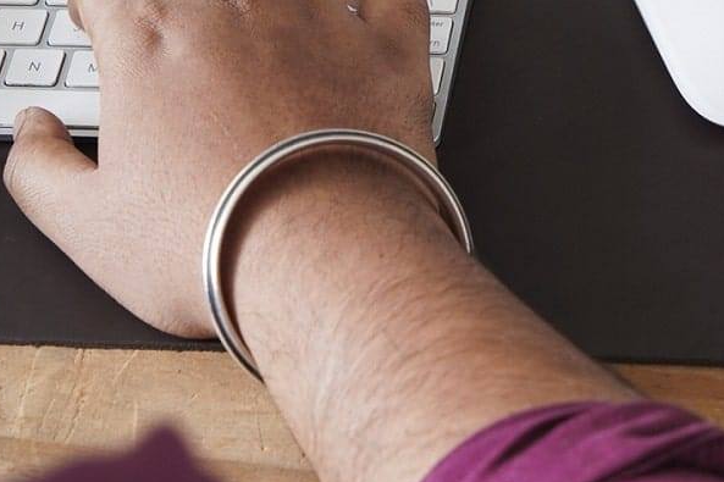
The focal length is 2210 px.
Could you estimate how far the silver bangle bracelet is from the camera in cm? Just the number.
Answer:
62.2
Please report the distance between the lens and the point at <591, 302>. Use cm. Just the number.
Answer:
64.3
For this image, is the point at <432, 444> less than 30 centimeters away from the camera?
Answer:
no
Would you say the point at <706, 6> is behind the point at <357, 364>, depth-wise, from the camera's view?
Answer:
yes
